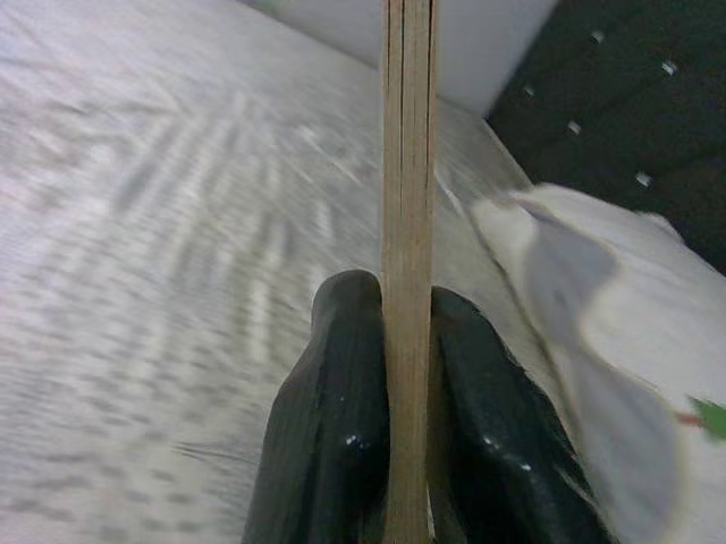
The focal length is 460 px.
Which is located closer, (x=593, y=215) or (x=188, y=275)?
(x=188, y=275)

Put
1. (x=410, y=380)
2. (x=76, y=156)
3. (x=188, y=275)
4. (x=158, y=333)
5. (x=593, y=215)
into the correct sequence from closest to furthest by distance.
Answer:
1. (x=410, y=380)
2. (x=158, y=333)
3. (x=188, y=275)
4. (x=76, y=156)
5. (x=593, y=215)

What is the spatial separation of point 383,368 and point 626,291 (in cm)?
53.8

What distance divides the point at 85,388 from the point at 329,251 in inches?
11.81

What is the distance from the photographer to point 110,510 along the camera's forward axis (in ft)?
0.838

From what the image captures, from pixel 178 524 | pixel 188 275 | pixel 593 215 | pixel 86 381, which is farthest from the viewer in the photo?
pixel 593 215

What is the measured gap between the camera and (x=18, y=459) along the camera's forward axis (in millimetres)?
254

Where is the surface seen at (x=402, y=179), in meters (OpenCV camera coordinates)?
(0.006, -0.015, 0.078)

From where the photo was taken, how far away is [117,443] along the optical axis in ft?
0.925

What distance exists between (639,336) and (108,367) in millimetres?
486

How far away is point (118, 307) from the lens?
353mm

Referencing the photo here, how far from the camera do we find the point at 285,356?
0.395 meters

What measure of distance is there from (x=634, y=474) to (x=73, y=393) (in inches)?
17.56

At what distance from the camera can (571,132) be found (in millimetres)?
1086

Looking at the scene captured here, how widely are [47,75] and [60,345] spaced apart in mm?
410

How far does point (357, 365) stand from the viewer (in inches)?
2.52

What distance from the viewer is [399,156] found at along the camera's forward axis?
0.078 m

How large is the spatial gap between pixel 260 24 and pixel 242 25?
0.090m

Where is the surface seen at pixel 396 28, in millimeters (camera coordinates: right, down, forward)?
(5, -41, 78)

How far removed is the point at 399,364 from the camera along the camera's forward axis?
74 millimetres

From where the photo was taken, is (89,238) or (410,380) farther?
(89,238)

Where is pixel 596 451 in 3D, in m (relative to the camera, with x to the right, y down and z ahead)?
(0.220, 0.175, 0.442)

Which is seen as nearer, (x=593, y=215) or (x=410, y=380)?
(x=410, y=380)
